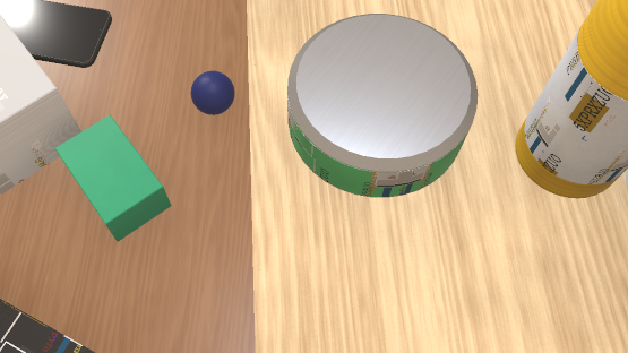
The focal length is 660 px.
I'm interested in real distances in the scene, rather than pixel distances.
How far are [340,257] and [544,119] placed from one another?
10.5 cm

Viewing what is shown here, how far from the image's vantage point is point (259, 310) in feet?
0.931

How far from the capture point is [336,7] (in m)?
0.358

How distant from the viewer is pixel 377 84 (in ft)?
0.966

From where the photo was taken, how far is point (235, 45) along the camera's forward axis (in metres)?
0.633

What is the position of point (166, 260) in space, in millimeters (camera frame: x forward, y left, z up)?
(536, 122, -70)

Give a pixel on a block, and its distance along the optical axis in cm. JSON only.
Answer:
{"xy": [113, 178], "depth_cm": 52.3}

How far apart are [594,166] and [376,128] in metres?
0.091

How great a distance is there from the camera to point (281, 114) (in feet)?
1.073

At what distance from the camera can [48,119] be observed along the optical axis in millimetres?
527

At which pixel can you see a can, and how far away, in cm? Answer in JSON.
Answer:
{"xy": [379, 104], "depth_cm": 29.0}

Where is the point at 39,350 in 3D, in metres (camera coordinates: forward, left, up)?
(0.477, 0.204, -0.129)

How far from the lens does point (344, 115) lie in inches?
11.29

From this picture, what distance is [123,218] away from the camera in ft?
1.699
